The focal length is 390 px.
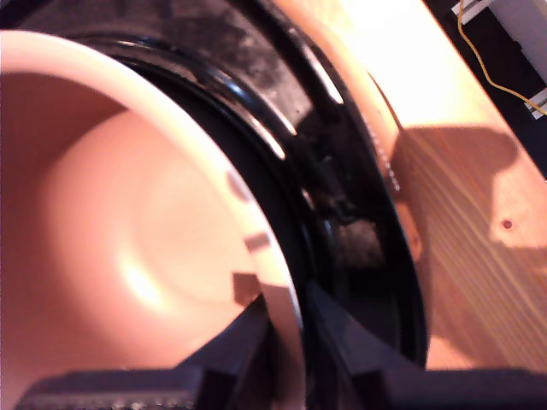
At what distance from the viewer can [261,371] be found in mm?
96

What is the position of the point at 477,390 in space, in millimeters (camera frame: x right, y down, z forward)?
(27, 25, 52)

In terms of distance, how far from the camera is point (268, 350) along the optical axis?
4.12 inches

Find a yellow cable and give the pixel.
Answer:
(487, 76)

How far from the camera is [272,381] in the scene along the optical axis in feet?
0.36

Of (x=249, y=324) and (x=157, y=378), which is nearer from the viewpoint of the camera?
(x=157, y=378)

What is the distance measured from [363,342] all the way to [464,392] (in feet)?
0.12

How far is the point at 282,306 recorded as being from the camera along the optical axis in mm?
101

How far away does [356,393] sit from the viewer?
0.07 m

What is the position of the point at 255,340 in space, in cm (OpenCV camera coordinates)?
(-0.5, 3.3, 9.2)

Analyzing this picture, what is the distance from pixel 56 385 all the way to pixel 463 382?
2.31 inches

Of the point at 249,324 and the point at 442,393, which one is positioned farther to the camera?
the point at 249,324

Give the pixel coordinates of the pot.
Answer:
(128, 223)

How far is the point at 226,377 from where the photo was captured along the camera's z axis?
2.79 inches

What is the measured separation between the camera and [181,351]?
17.8cm

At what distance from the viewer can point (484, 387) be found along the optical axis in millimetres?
53
